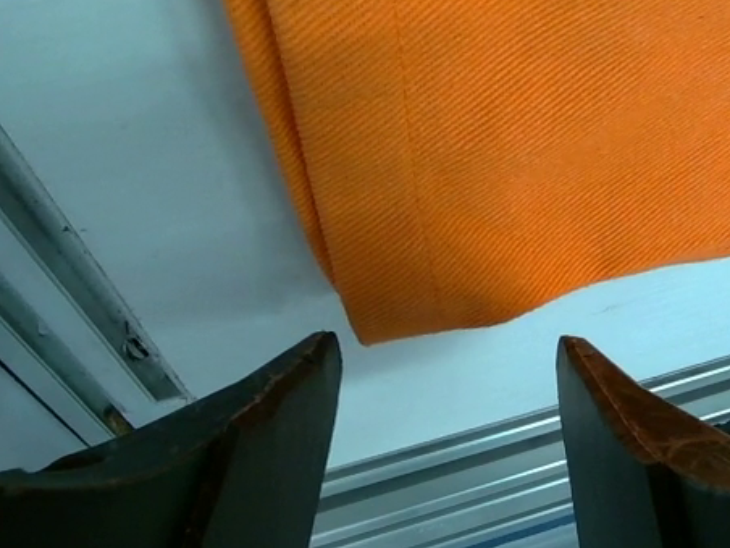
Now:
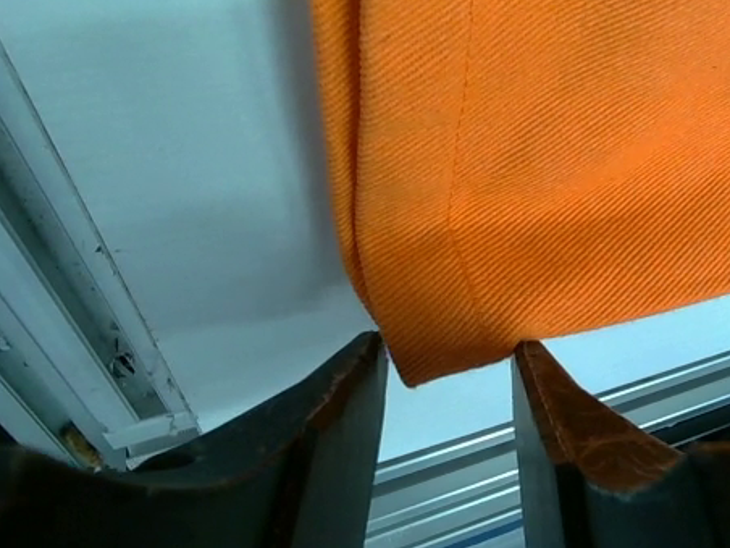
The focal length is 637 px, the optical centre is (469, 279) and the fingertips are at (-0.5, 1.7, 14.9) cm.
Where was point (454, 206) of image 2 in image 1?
[422, 186]
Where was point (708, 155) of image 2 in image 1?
[711, 118]
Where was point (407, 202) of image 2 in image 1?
[367, 183]
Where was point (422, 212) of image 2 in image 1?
[387, 194]
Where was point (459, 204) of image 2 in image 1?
[427, 184]
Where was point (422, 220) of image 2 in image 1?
[389, 203]
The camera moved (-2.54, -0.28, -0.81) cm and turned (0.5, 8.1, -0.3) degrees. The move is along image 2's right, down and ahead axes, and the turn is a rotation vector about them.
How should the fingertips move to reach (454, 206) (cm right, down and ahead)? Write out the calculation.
In image 1: (422, 186)
Lens distortion: small
With the camera's turn undone = (422, 186) rotated by (-0.5, -8.1, 0.3) degrees = (330, 189)
Parallax in x = 330 - 454 = -124 px
Pixels from centre = 330 - 469 = -139 px
Depth = (focal length * move right - pixels from centre * move ahead) / parallax = (637 * (-2.54) - (-139) * (-0.81)) / (-124) = (-1617.98 - 112.59) / (-124) = -1730.57 / (-124) = 14.0 cm
Right of the camera = (x - centre x) * depth / focal length = (454 - 469) * 14.0 / 637 = -0.3 cm
Down from the camera = (y - centre y) * depth / focal length = (206 - 279) * 14.0 / 637 = -1.6 cm
From the fingertips = (right, down, depth) - fingertips = (-0.3, -1.6, 14.0) - (-0.5, 1.7, 14.9) = (0.2, -3.3, -0.9) cm
Between the fingers? no
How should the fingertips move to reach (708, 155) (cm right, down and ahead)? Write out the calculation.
In image 1: (711, 118)
Lens distortion: small
With the camera's turn undone = (711, 118) rotated by (-0.5, -8.1, 0.3) degrees = (613, 131)
Parallax in x = 613 - 708 = -95 px
Pixels from centre = 613 - 469 = 144 px
Depth = (focal length * move right - pixels from centre * move ahead) / parallax = (637 * (-2.54) - 144 * (-0.81)) / (-95) = (-1617.98 - (-116.64)) / (-95) = -1501.34 / (-95) = 15.8 cm
Right of the camera = (x - centre x) * depth / focal length = (708 - 469) * 15.8 / 637 = 5.9 cm
Down from the camera = (y - centre y) * depth / focal length = (155 - 279) * 15.8 / 637 = -3.1 cm
From the fingertips = (right, down, depth) - fingertips = (5.9, -3.1, 15.8) - (-0.5, 1.7, 14.9) = (6.4, -4.8, 0.9) cm
Between the fingers? no
